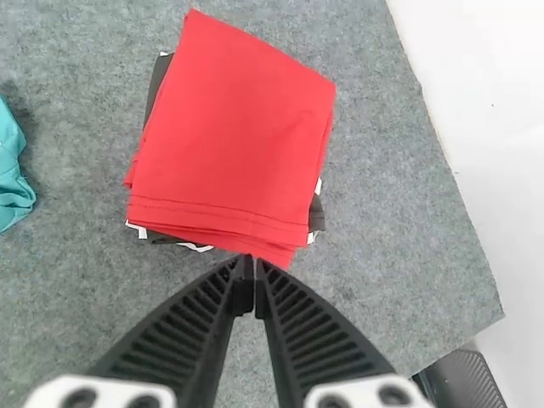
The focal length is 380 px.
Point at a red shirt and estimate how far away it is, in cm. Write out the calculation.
Pixel: (235, 161)
Edges: (212, 245), (268, 44)
Apparent size = √((268 − 212)² + (245 − 44)²) = 209 px
Real size ≈ 17.5 cm
Depth = focal length × real size / apparent size = 380 × 17.5 / 209 = 31.8 cm
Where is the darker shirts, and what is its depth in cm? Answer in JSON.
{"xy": [158, 93], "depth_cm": 29.2}
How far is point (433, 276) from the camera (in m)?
0.427
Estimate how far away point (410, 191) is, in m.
0.439
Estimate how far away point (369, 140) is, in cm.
43.1
